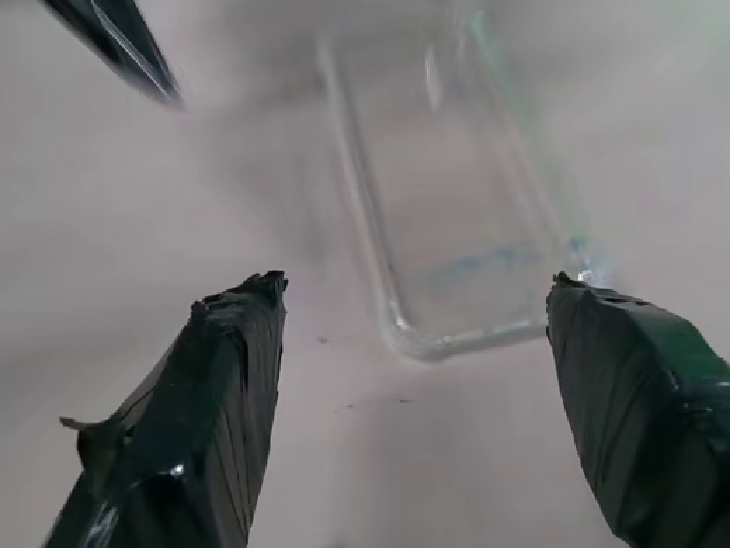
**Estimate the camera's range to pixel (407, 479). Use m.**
The estimated depth of pixel (407, 479) from the camera is 0.111 m.

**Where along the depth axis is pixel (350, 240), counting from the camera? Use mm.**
The distance from the camera to pixel (350, 240) is 154 mm.

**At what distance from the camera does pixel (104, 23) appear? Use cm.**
Pixel (104, 23) has a depth from the camera of 10.8 cm.

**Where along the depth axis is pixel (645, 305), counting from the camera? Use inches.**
Along the camera's viewing axis, pixel (645, 305) is 3.2 in out.

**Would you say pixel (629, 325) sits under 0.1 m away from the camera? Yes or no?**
yes

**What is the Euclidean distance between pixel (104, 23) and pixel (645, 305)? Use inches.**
Between pixel (104, 23) and pixel (645, 305), the distance is 4.4 in.

